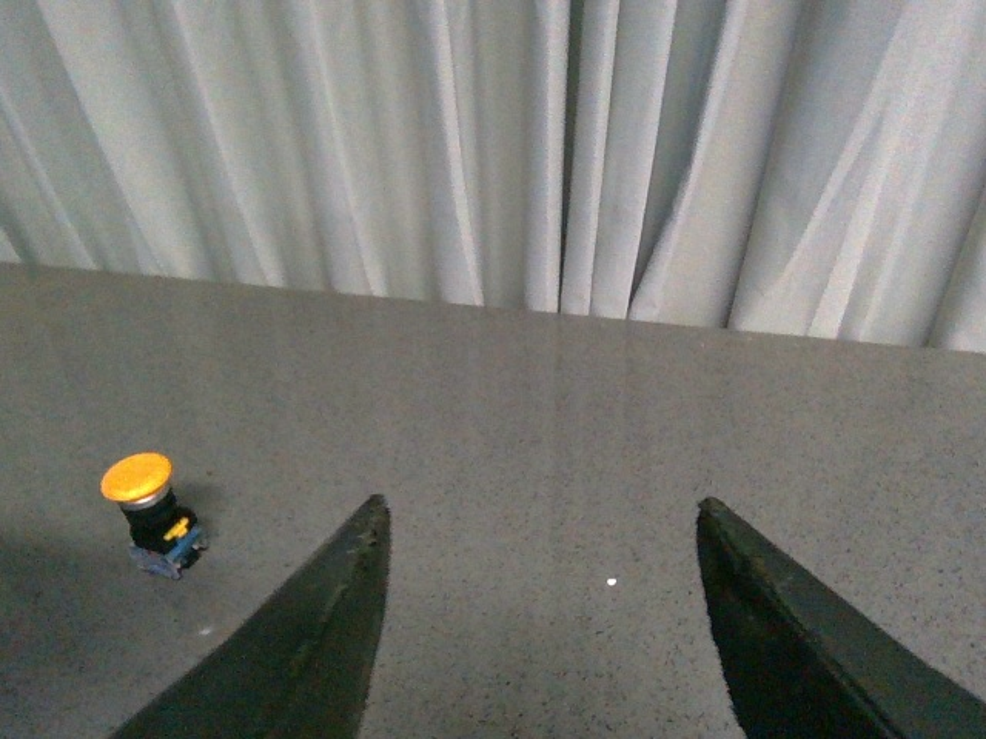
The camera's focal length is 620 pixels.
(1) How far does the hand have to reach forward to get level with the yellow button seen at 139,476?
A) 101 mm B) 201 mm
Solution: B
(2) How far left/right must the TCP travel to sit in line with the yellow button seen at 139,476?
A) 215 mm to the right B) 215 mm to the left
Solution: B
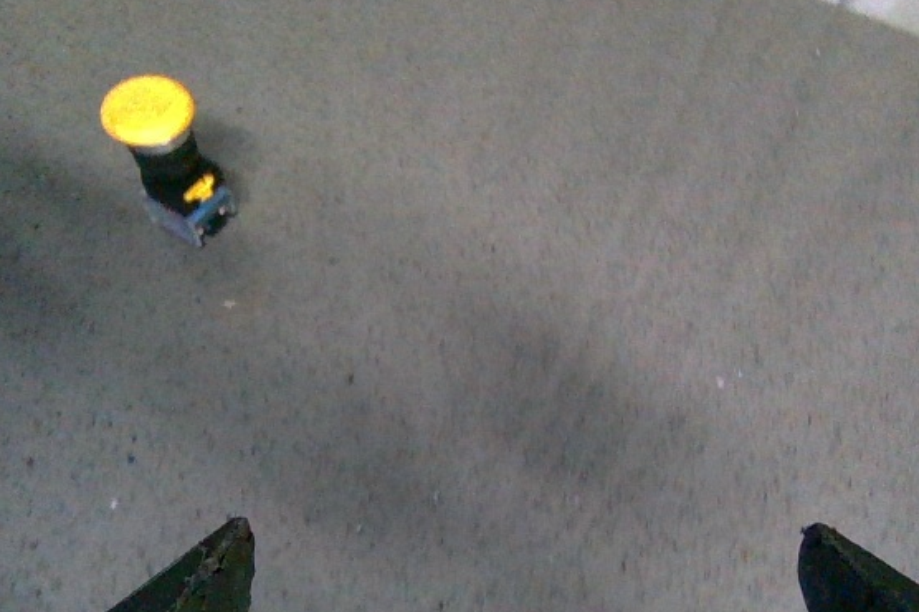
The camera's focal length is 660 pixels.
(3) How far does the hand have to reach forward to get level with the yellow button seen at 147,111?
A) 350 mm B) 221 mm
Solution: B
(4) How far left/right must the TCP travel to sit in line with the yellow button seen at 147,111?
A) 146 mm to the right B) 146 mm to the left
Solution: B
